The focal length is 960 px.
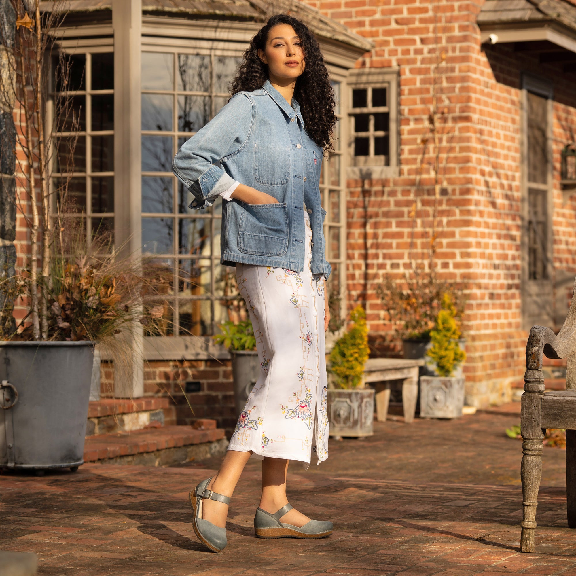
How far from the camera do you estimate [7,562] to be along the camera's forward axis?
1.42m

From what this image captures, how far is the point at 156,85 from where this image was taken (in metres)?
7.89

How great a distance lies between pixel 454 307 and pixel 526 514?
19.4 ft

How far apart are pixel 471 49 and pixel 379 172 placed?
1.50 meters

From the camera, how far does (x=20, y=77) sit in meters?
5.72

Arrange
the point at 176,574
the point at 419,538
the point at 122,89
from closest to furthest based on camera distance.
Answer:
the point at 176,574, the point at 419,538, the point at 122,89

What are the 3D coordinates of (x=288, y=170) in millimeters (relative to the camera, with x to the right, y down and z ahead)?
(1, -425, 3486)

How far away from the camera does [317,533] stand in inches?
140

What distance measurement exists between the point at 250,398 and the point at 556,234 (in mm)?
8557

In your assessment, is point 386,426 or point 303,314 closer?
point 303,314

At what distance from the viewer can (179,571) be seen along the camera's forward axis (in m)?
3.06

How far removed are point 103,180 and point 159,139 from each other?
57 cm

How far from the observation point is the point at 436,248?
30.8 ft

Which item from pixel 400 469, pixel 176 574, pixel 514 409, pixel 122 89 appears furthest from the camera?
pixel 514 409

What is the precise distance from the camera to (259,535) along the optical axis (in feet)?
11.7

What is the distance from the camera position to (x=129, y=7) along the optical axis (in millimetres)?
7543

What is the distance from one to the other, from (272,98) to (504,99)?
22.9ft

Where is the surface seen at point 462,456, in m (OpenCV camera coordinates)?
(1.22, 1.18, 6.73)

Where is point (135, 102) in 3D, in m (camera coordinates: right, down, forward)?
(-1.21, -1.47, 7.59)

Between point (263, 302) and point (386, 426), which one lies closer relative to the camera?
point (263, 302)

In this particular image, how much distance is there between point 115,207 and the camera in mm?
7586

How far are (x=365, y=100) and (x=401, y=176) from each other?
897 mm

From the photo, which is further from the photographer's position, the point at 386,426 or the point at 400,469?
the point at 386,426
